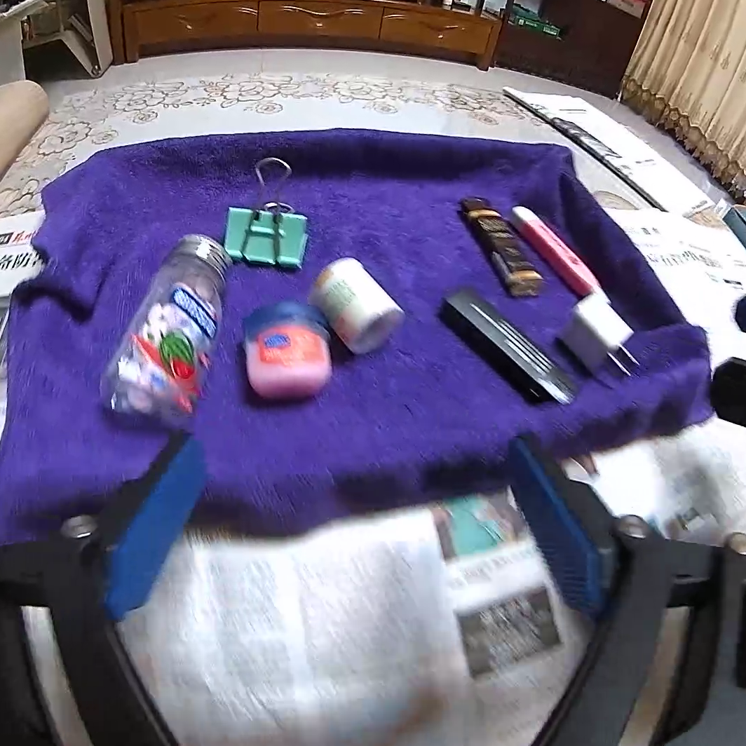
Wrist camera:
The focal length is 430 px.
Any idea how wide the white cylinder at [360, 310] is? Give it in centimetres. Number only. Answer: 2.6
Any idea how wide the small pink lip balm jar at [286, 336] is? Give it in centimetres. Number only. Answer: 3.3
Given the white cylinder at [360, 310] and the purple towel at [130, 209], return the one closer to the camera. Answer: white cylinder
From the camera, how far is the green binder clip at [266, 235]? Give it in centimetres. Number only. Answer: 21.6
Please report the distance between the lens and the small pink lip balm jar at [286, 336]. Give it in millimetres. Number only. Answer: 172
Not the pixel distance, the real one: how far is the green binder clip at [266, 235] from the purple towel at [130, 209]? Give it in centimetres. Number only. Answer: 9.0
